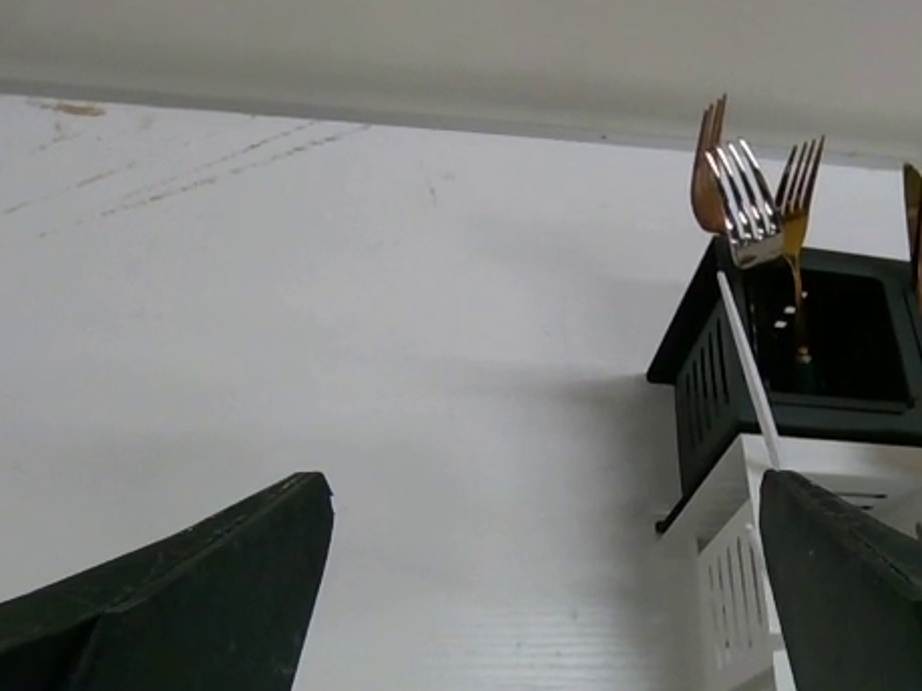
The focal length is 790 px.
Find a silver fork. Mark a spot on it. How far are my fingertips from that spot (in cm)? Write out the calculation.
Where the fingertips would meet: pixel (539, 488), depth ≈ 14.9 cm
Silver fork: pixel (754, 229), depth ≈ 35.9 cm
Ahead = object depth - fingertip depth = 35.9 - 14.9 = 21.0 cm
Right of the fingertips ≈ 9.0 cm
Down from the fingertips ≈ -9.5 cm
Distance = sqrt(ahead^2 + right^2 + down^2) = sqrt(21.0^2 + 9.0^2 + (-9.5)^2) = 24.7 cm
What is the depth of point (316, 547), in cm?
14.2
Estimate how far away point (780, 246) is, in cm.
36.6
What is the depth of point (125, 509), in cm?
39.5
